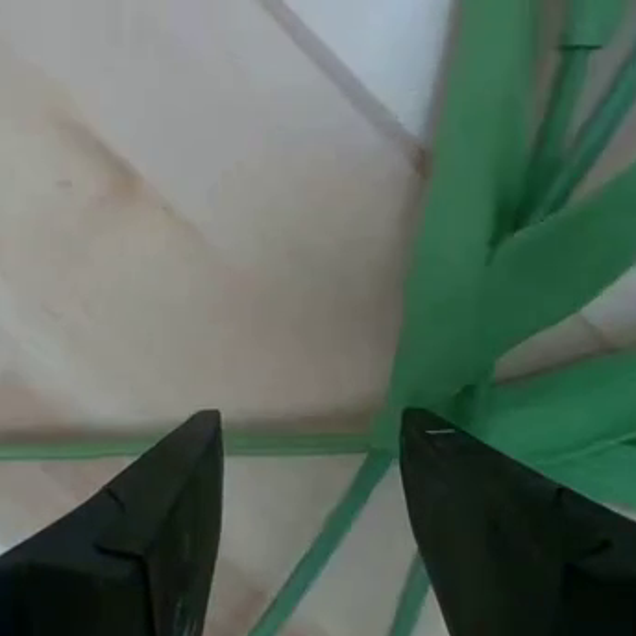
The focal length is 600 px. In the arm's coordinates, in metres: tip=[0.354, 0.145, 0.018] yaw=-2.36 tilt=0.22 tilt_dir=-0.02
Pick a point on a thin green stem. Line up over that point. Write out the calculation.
Thin green stem: at (368, 474)
Going straight down, the gripper lands at: (321, 402)
Offset right in the picture: about 0.011 m
Offset up in the picture: about -0.016 m
Picture right, in the arm's axes = (cos(yaw), sin(yaw)) = (cos(-2.36), sin(-2.36)) = (-0.710, -0.704)
Picture up, in the arm's axes = (-sin(yaw), cos(yaw)) = (0.704, -0.710)
Move = offset right * picture right + offset up * picture up = 0.011 * (-0.710, -0.704) + (-0.016) * (0.704, -0.710) = (-0.019, 0.004) m
New position = tip + move = (0.354, 0.145) + (-0.019, 0.004) = (0.335, 0.149) m
Distance to move = sqrt((-0.019)^2 + 0.004^2) = 0.019 m
Already lined up (within 0.02 m)? 0.019 < 0.02, so yes
